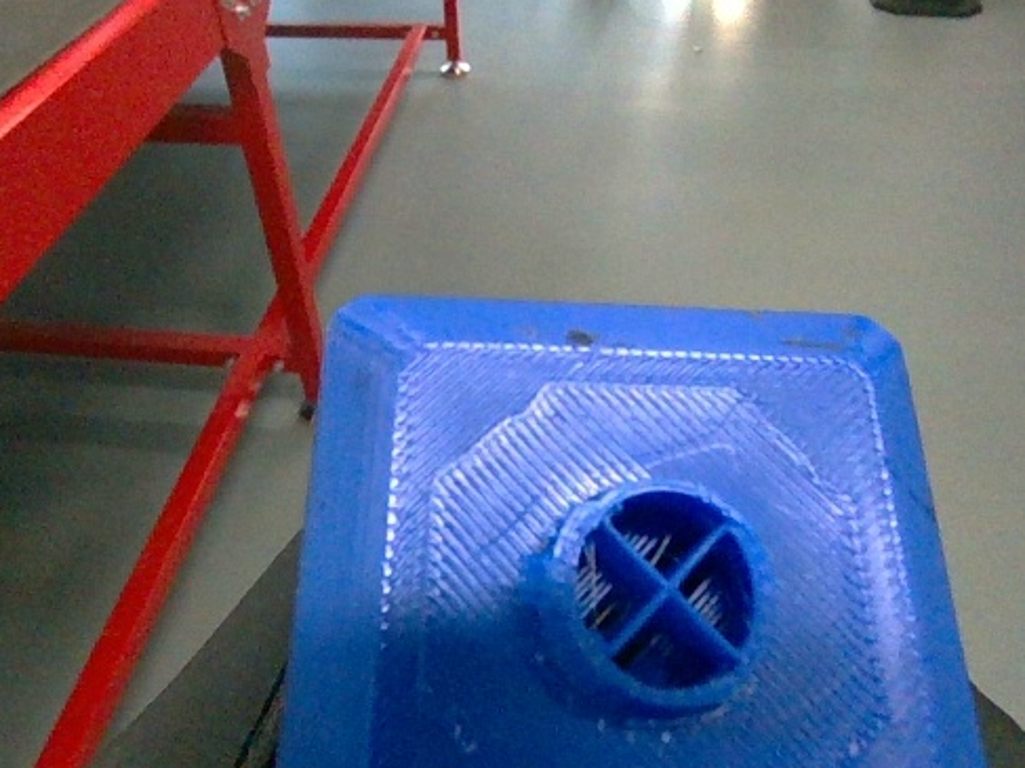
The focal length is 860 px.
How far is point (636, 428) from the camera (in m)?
0.07
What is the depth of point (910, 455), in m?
0.07
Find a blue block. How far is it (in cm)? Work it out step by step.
Location: (626, 543)
Edge pixels: (304, 548), (939, 548)
Size in the image = 939 − 304 = 635 px
True size ≈ 4.9 cm
Distance from the camera = focal length × true size ÷ size in the image = 860 × 4.9 ÷ 635 = 6.6 cm
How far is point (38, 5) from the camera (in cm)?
80.6
